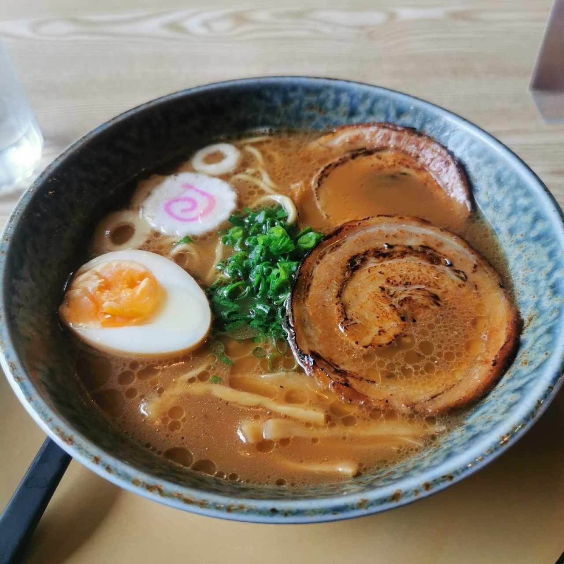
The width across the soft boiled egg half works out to 3.8cm.
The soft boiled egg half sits 27.4cm from the camera.
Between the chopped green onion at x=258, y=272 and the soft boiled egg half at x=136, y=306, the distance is 4.6cm.
